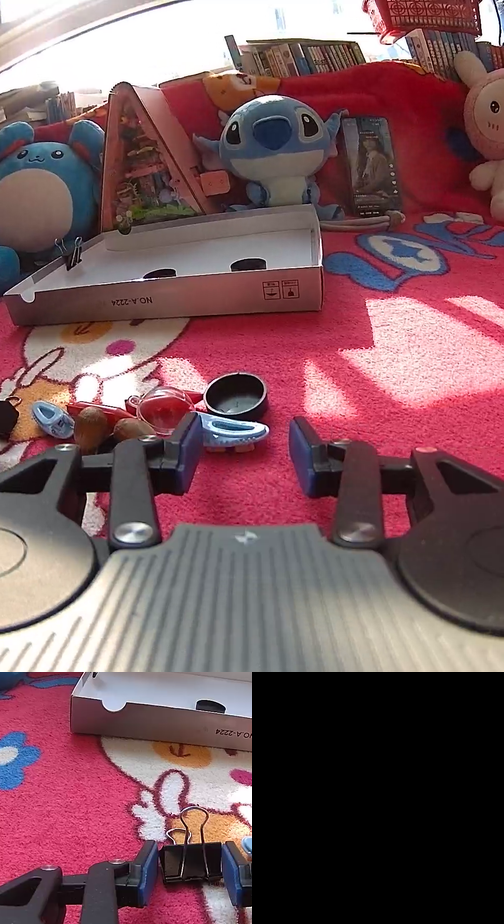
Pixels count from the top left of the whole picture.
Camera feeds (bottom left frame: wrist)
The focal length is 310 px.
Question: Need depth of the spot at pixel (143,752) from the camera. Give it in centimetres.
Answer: The spot at pixel (143,752) has a depth from the camera of 26.2 cm.

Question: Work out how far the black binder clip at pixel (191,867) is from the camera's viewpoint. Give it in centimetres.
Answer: From where the picture was taken, the black binder clip at pixel (191,867) is about 15.9 cm away.

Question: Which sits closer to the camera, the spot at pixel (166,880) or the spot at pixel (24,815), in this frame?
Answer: Between the spot at pixel (24,815) and the spot at pixel (166,880), the nearer to the camera turns out to be the spot at pixel (166,880).

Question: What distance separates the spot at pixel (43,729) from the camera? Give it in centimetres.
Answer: In camera coordinates, the spot at pixel (43,729) has a depth of 28.1 cm.

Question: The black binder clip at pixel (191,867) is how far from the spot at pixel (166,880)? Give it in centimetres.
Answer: Measured point to point, the spot at pixel (166,880) and the black binder clip at pixel (191,867) are 1.5 cm apart.

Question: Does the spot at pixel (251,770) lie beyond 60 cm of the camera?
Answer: No.

